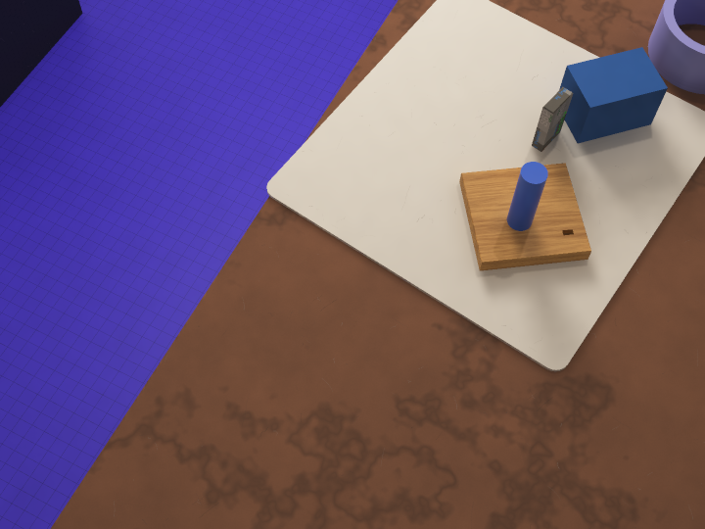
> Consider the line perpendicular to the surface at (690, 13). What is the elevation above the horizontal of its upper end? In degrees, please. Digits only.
0
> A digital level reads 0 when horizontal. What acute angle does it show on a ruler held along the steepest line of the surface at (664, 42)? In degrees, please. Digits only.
90
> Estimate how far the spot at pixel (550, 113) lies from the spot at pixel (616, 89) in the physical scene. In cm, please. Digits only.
6.4
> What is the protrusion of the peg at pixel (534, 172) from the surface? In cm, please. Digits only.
6.6
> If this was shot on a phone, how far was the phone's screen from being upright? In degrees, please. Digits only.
60
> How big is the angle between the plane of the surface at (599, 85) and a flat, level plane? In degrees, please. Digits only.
0
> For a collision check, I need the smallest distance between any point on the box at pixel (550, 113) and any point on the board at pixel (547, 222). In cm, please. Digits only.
2.2
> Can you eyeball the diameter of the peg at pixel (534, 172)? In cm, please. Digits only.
2.0
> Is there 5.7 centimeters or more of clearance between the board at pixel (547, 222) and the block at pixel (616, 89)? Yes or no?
No.
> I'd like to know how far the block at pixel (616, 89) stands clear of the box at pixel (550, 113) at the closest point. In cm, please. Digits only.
0.9
